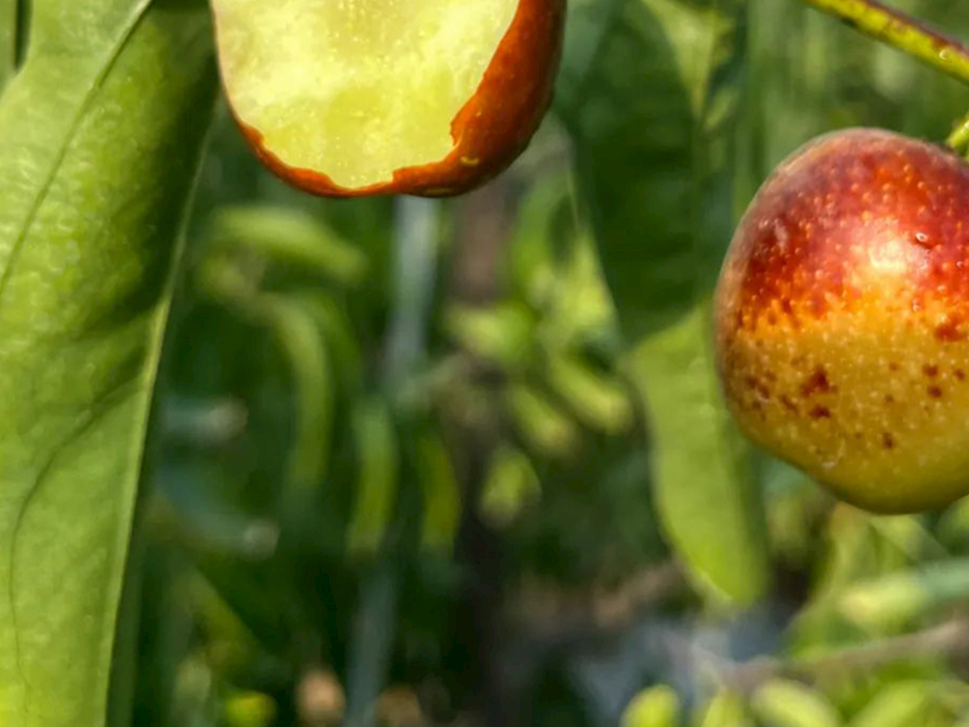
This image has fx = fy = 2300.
Input: quick q: the whole jujube on branch at (x=896, y=318) under 300 mm from the cam?
Output: Yep.
Input: i need the depth for the point at (x=70, y=345)
(Unit: mm)
Output: 181 mm.
Input: how far away is the green leaf at (x=668, y=208) from the camera in this shot
(Unit: mm)
Output: 219 mm.
Input: If I'm looking through this camera, how far away is the point at (x=438, y=56) (mm)?
Output: 172 mm.
Input: Work out how far the green leaf at (x=668, y=208) is from the point at (x=961, y=394). (Unit: mm)
Output: 45 mm.
